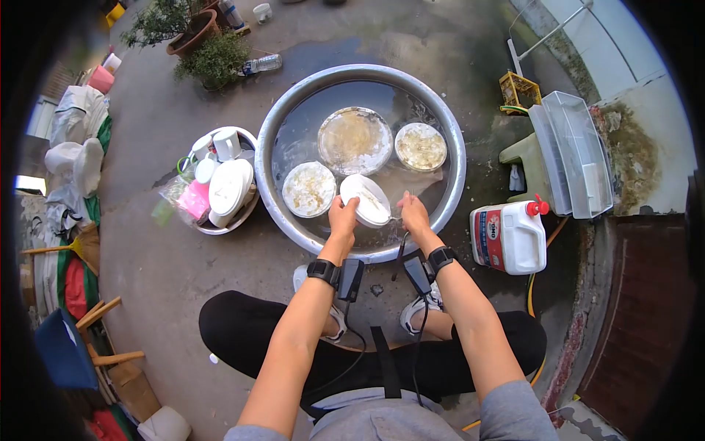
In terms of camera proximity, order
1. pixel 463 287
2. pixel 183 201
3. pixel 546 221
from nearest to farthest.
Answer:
pixel 463 287 → pixel 183 201 → pixel 546 221

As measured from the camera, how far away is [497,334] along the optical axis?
0.240m

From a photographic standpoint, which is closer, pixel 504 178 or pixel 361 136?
pixel 361 136

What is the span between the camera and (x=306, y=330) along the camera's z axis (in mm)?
309

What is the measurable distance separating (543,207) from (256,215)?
80.5cm

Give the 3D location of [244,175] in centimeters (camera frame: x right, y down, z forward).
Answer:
(-28.0, -12.8, 49.6)

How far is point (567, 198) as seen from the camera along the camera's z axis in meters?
0.382

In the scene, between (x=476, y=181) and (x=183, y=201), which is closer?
(x=183, y=201)

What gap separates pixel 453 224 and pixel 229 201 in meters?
0.669

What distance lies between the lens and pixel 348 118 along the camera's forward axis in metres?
0.563

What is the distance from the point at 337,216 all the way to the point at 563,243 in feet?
3.082

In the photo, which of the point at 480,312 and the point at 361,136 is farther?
the point at 361,136

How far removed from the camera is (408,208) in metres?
0.463

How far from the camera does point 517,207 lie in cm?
45.0

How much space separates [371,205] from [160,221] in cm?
69.2

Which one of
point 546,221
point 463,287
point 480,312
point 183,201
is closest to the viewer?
point 480,312

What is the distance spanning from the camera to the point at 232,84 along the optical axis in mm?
679

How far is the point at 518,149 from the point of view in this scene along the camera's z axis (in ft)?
1.815

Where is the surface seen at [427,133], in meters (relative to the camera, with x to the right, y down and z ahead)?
(0.193, -0.262, 0.567)

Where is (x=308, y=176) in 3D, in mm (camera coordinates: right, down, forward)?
(-132, -133, 569)

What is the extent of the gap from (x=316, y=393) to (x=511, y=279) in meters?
0.745

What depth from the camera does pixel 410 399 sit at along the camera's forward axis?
0.340 meters

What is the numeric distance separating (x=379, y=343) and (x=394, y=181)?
1.362 feet
